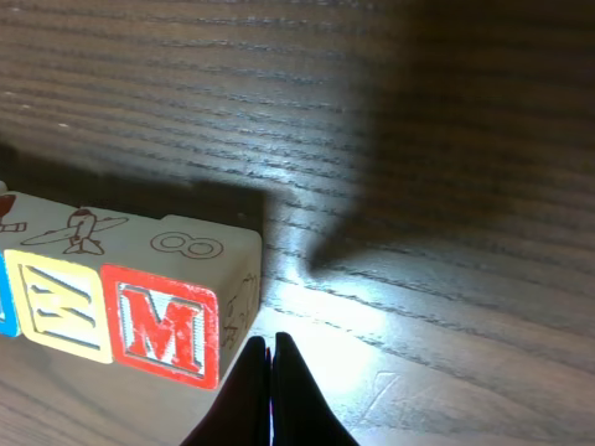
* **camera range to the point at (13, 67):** 109 millimetres
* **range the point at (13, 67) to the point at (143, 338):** 87 millimetres
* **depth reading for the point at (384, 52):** 87 millimetres
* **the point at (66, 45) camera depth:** 102 millimetres
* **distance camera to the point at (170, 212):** 115 millimetres
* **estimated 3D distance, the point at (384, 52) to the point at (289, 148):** 30 millimetres
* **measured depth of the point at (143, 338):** 94 millimetres
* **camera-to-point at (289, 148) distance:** 99 millimetres
